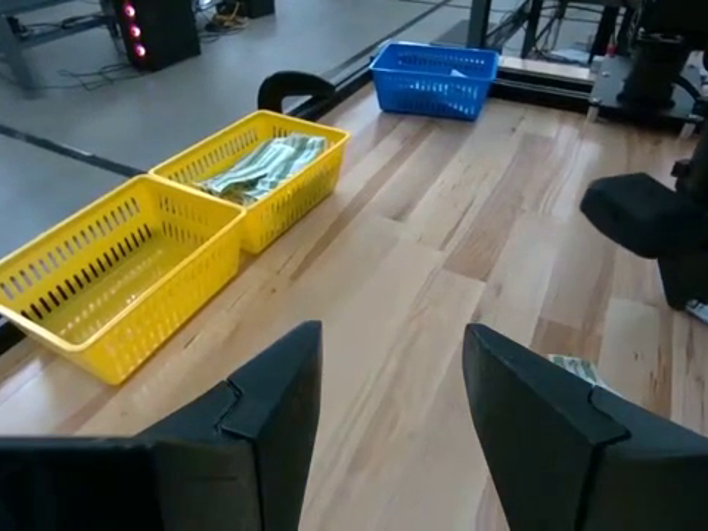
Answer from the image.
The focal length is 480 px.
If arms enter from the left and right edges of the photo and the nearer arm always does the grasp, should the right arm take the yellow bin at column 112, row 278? No
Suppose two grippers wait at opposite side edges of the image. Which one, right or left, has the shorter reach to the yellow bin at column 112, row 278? Left
